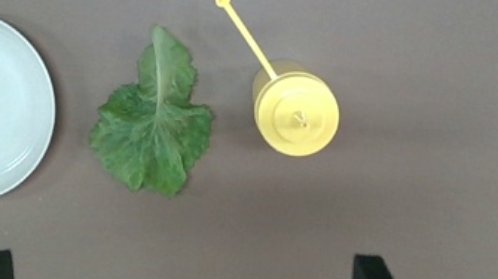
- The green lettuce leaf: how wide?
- About 0.111 meters.
